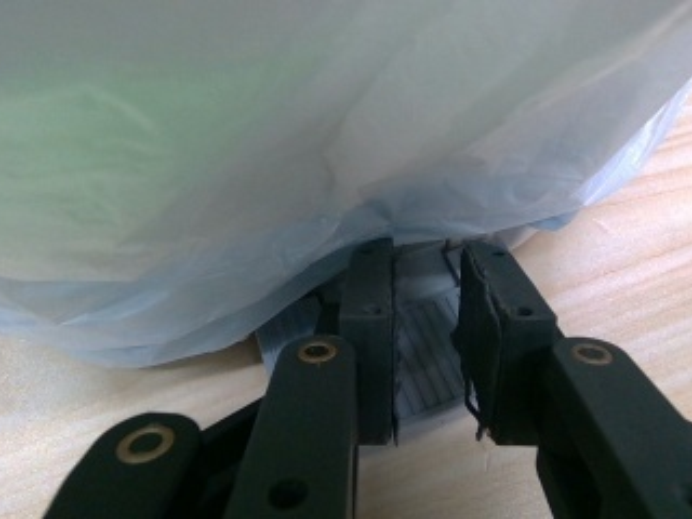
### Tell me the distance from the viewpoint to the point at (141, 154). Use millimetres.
76 millimeters

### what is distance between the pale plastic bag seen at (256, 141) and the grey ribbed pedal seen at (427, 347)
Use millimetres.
59 millimeters

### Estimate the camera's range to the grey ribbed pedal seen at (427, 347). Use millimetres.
106 millimeters

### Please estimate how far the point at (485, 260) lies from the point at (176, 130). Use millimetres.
59 millimeters

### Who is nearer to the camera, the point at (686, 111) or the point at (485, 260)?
the point at (485, 260)

